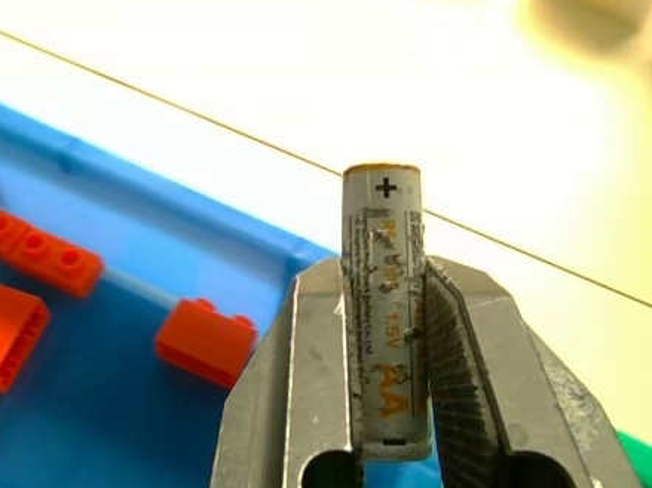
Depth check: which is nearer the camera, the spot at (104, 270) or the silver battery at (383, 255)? the silver battery at (383, 255)
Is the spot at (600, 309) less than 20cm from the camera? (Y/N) N
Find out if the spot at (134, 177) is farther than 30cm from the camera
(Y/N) N
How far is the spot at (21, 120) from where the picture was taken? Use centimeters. ~19.2cm
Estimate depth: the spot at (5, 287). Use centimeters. ~20.0cm
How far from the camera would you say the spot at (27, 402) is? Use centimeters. ~19.1cm
